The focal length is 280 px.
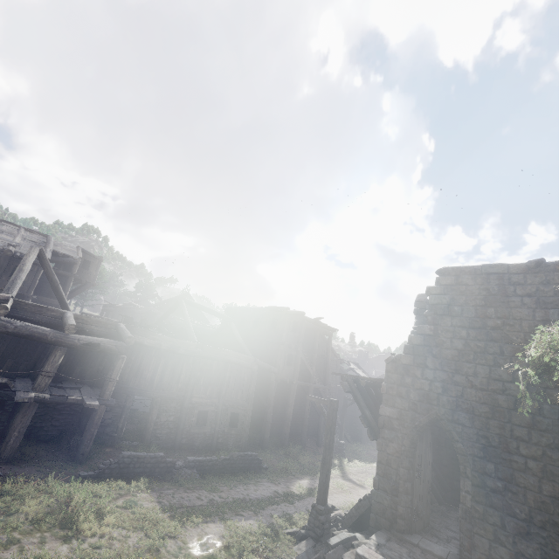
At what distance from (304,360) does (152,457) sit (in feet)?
49.1

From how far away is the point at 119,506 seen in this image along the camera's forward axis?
872 centimetres

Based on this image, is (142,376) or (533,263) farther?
(142,376)

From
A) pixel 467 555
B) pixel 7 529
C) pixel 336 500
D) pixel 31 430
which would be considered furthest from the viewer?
pixel 336 500

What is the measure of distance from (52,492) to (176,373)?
785cm

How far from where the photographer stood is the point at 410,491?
389 inches

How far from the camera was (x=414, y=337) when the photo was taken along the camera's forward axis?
11.2 meters

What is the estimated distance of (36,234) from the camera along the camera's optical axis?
86.1 feet

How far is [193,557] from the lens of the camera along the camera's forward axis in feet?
24.5

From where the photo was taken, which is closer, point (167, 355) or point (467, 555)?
point (467, 555)

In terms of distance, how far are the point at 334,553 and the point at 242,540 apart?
286cm

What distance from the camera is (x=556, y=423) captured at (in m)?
8.17

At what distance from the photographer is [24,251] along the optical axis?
22.1 m

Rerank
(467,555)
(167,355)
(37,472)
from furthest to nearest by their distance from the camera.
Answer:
1. (167,355)
2. (37,472)
3. (467,555)

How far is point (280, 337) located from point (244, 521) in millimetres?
13802

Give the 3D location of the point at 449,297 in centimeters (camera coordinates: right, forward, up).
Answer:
(665, 1094, -70)

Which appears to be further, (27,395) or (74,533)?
(27,395)

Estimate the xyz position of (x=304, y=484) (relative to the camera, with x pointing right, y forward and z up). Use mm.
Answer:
(1331, 14945, -10952)

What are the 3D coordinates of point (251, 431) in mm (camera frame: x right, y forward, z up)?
(-2283, 23188, -12644)

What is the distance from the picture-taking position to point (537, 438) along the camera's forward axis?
830 centimetres

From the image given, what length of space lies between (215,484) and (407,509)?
754cm

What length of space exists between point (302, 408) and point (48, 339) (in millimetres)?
22213

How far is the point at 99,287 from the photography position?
1774 inches
